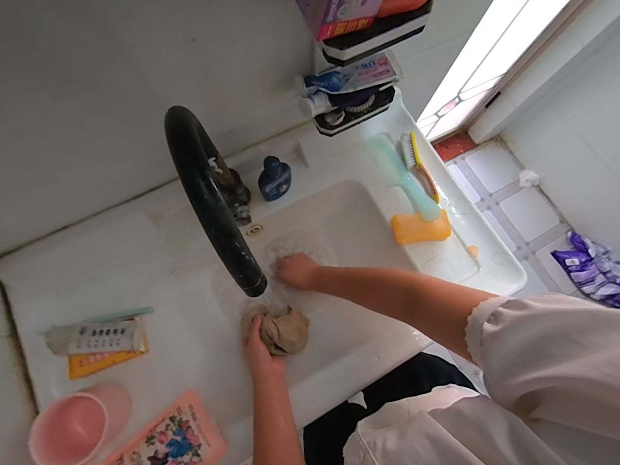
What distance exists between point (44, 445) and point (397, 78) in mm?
698

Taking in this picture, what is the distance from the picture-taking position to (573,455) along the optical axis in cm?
14.9

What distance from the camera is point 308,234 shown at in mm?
598

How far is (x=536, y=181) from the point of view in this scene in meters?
1.542

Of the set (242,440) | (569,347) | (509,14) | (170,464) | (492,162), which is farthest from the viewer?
(492,162)

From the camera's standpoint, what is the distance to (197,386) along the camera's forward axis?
0.445 m

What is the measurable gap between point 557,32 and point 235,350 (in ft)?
5.146

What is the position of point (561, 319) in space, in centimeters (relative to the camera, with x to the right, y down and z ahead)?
(17.4, 6.0, 18.6)

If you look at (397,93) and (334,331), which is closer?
(334,331)

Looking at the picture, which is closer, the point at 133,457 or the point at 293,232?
the point at 133,457

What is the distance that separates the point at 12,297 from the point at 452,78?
55.65 inches

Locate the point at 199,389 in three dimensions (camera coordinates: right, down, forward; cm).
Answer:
(-18.2, 25.7, 44.3)

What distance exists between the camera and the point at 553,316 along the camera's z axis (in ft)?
0.624

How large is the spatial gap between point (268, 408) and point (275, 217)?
0.351 metres

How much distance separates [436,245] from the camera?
52.3cm

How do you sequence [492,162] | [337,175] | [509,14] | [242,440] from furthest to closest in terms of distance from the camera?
1. [492,162]
2. [509,14]
3. [337,175]
4. [242,440]

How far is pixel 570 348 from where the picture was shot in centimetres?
17.4

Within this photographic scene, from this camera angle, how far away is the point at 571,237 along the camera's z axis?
4.794 feet

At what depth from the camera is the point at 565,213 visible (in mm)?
1555

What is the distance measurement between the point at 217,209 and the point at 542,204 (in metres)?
1.915

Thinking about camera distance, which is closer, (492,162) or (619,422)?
(619,422)

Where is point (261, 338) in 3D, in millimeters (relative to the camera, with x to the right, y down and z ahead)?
(-83, 181, 461)

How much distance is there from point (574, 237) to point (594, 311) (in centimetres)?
178.0
